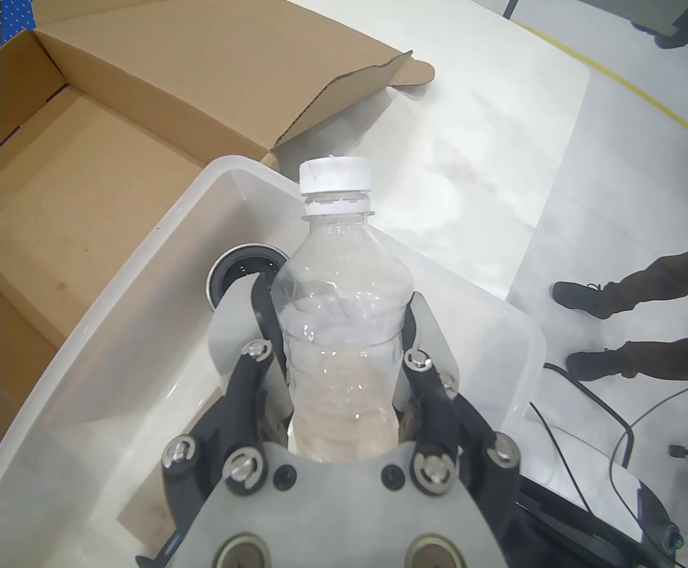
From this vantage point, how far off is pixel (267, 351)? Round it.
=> I'd say 9 centimeters.
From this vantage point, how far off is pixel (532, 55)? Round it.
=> I'd say 33 centimeters.
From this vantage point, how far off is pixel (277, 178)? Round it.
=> I'd say 14 centimeters.
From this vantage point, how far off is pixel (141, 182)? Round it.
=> I'd say 23 centimeters.
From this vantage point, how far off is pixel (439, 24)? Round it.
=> I'd say 33 centimeters.
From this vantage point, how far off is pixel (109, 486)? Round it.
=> I'd say 17 centimeters.
